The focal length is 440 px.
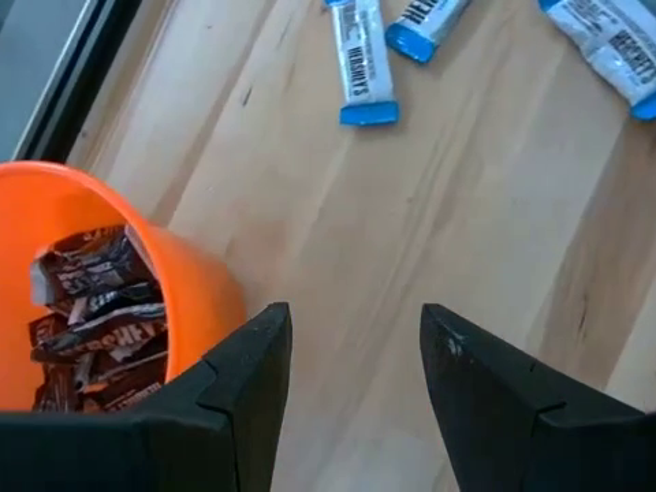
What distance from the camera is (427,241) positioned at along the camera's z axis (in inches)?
10.02

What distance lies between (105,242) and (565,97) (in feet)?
0.832

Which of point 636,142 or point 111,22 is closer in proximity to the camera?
point 636,142

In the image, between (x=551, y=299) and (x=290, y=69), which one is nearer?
(x=551, y=299)

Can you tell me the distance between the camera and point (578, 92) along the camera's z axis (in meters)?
0.248

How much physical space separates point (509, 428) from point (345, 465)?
207mm

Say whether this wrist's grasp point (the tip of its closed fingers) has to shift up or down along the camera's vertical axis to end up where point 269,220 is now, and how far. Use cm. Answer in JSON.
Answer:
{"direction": "up", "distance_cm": 3.6}

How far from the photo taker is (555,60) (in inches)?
9.94

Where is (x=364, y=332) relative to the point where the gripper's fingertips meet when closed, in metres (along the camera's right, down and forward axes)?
(0.013, 0.030, 0.146)

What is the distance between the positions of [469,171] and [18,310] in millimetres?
260

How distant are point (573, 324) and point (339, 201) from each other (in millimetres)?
144

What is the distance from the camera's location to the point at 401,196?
0.260m

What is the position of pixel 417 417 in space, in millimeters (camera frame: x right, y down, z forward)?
(49, 95, 244)

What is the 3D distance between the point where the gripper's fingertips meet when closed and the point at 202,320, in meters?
0.095

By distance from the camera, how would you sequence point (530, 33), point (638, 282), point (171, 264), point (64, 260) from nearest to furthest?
point (171, 264) < point (64, 260) < point (638, 282) < point (530, 33)

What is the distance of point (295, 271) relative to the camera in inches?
10.52

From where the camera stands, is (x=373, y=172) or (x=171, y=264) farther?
(x=373, y=172)

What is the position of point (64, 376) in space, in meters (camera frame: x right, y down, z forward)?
(-0.136, 0.067, 0.223)

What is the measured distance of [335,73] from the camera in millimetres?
277

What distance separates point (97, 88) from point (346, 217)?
202mm

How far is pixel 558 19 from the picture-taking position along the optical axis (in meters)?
0.246

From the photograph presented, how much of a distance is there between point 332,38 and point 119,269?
0.622 feet

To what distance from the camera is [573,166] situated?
0.244m

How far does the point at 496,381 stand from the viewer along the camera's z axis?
69mm

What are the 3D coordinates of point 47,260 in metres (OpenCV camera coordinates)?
(-0.136, 0.007, 0.210)

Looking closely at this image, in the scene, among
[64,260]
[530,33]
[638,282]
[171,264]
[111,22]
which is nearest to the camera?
[171,264]

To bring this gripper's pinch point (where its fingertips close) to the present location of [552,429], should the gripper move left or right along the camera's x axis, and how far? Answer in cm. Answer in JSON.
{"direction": "right", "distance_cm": 2.1}
